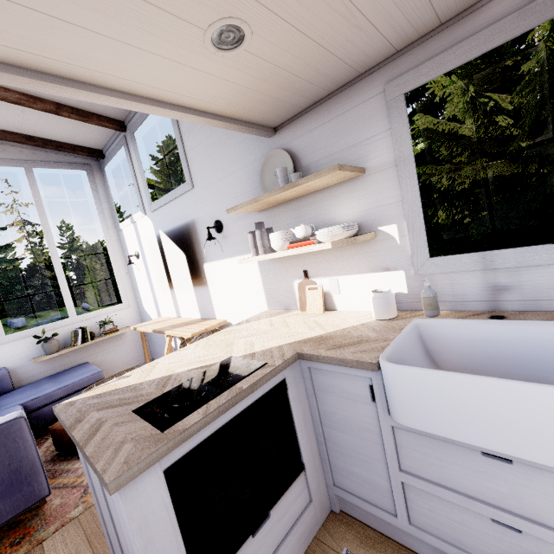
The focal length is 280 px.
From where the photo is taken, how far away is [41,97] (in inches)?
126

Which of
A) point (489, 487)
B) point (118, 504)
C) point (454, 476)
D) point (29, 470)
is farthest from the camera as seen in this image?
point (29, 470)

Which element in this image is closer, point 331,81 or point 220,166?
point 331,81

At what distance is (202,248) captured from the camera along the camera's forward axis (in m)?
3.31

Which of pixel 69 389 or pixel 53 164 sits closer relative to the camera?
pixel 69 389

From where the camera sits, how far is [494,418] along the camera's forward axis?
3.16ft

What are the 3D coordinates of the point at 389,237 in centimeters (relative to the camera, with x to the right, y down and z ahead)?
(75, -26, 184)

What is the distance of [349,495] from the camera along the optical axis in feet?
5.20

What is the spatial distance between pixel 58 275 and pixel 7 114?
2.15 metres

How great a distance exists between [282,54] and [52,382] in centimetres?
462

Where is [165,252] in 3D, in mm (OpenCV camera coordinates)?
(-1580, -351, 3936)

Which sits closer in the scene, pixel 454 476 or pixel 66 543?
pixel 454 476

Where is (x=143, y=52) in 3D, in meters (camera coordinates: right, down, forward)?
(-0.57, -0.96, 1.19)

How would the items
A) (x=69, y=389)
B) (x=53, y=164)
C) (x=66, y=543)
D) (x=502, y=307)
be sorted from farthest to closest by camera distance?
(x=53, y=164) → (x=69, y=389) → (x=66, y=543) → (x=502, y=307)

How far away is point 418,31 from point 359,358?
5.59 ft

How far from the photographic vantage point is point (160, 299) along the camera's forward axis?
439cm

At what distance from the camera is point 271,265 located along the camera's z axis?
2.62 meters

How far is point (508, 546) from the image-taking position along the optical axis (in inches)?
42.9

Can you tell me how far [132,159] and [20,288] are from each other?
62019 mm

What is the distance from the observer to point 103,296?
70938 mm

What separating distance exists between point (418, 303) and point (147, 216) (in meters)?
3.76

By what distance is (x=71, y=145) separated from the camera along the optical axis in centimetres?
424

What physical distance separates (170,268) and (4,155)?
112 inches
